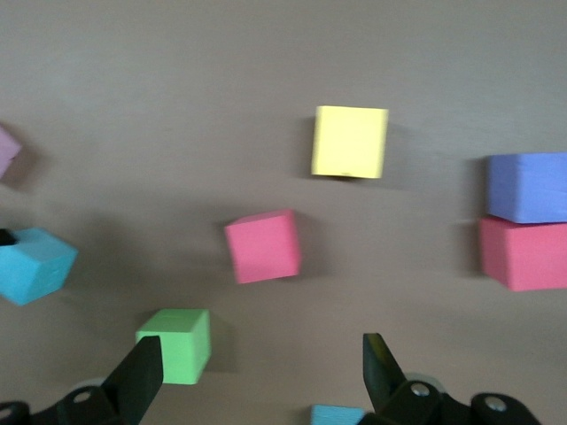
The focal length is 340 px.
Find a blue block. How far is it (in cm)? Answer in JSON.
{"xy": [36, 265], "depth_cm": 36.6}
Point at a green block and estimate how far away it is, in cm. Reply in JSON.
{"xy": [182, 329], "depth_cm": 36.0}
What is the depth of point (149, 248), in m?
0.413
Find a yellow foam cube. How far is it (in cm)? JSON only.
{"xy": [349, 143], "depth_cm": 30.8}
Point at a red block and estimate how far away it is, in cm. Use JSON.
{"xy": [524, 256], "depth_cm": 30.2}
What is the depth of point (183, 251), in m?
0.408
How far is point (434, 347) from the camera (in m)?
0.383
